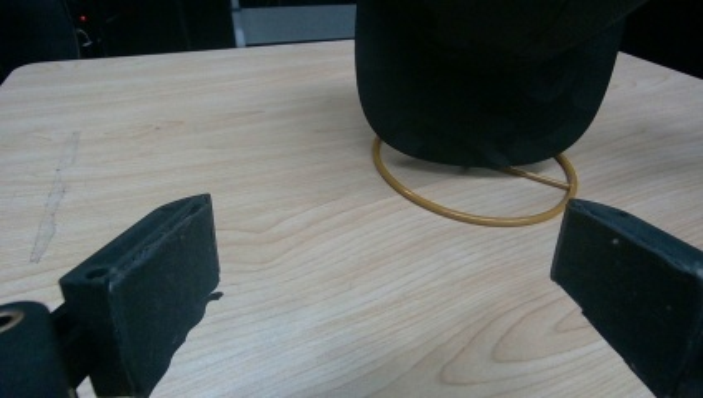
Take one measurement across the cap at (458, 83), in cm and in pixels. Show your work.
Physical span: about 17.2 cm
Edge pixels: (357, 83), (607, 83)
Span in pixels = 607 - 357 = 250 px
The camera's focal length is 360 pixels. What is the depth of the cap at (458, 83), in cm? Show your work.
Depth = focal length * physical span / span in pixels = 360 * 17.2 / 250 = 24.8 cm
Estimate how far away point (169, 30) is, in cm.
153.0
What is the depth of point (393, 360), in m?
0.163
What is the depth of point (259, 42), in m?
1.739
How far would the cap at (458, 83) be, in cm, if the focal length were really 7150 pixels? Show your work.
Depth = focal length * physical span / span in pixels = 7150 * 17.2 / 250 = 491.9 cm
